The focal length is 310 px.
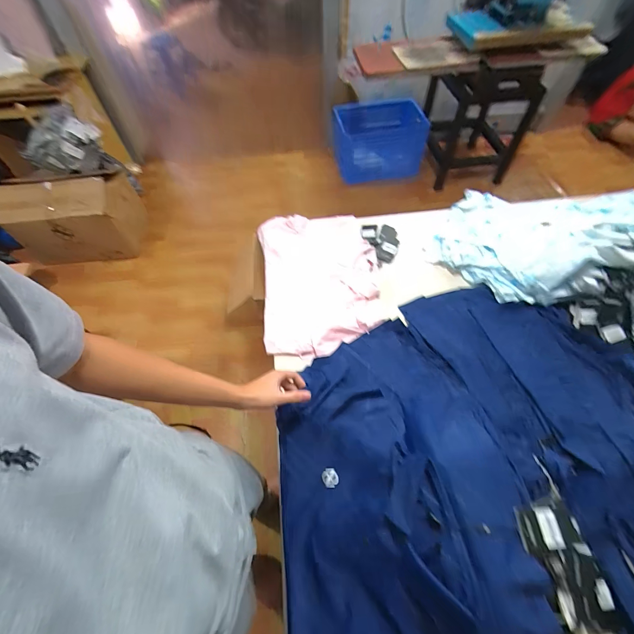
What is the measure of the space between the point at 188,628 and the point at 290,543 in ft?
0.946

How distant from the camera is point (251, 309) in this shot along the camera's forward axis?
1433 millimetres

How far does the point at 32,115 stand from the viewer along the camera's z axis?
1734 mm

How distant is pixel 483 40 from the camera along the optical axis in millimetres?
1320

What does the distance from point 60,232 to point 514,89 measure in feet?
8.594

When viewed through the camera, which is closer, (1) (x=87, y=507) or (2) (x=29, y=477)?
(2) (x=29, y=477)

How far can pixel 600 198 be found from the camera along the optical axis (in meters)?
0.970

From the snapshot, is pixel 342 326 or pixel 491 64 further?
pixel 491 64

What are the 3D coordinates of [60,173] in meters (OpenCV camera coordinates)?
(-1.522, -0.849, 1.855)

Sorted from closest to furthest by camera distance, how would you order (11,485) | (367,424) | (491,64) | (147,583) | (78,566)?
(11,485)
(78,566)
(147,583)
(367,424)
(491,64)

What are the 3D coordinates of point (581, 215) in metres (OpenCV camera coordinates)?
(0.778, -0.299, 0.919)

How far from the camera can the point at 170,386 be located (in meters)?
0.498

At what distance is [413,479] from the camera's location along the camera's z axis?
1.534 ft

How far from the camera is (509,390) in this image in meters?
0.702

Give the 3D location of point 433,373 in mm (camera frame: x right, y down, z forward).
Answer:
(251, 122, 671)

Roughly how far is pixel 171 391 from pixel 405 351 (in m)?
0.498

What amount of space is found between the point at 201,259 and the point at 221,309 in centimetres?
44.0

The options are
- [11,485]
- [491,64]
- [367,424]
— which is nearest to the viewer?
[11,485]

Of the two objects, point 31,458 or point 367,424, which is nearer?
point 31,458

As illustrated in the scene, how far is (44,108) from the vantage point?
5.717 feet

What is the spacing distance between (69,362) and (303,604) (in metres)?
0.495

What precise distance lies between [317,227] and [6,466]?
90.6 cm

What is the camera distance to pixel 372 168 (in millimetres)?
2184
